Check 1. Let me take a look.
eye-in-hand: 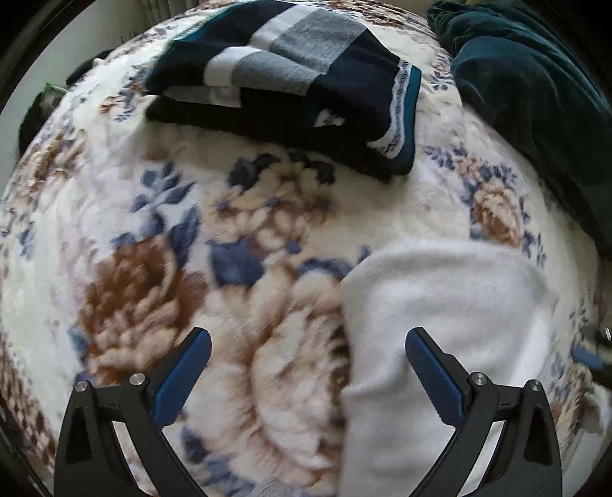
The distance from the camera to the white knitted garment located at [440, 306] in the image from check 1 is 0.135 m.
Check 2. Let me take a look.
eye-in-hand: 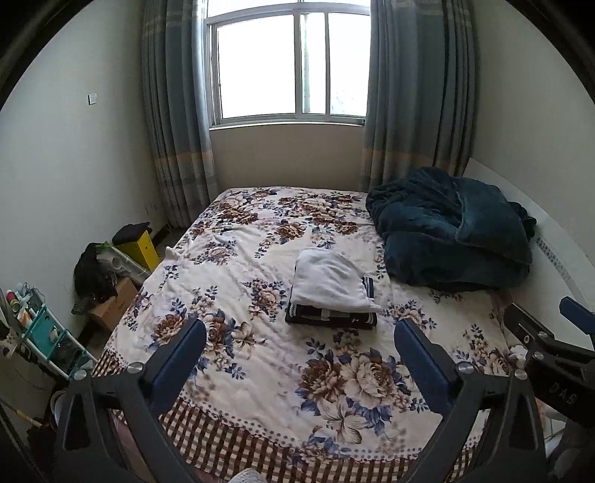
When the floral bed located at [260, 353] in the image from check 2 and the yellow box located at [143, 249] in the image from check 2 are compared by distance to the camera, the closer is the floral bed.
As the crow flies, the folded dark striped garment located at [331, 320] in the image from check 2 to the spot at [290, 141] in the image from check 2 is 1.454 m.
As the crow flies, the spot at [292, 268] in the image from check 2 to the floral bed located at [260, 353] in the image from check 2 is 0.423 m.
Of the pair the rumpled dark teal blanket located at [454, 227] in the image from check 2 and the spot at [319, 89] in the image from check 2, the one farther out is the spot at [319, 89] in the image from check 2.
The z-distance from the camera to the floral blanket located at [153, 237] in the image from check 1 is 0.186 m.
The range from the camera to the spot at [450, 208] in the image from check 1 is 0.232 m.
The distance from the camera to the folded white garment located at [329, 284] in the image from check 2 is 0.765 m.
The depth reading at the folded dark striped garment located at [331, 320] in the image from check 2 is 0.755 m.
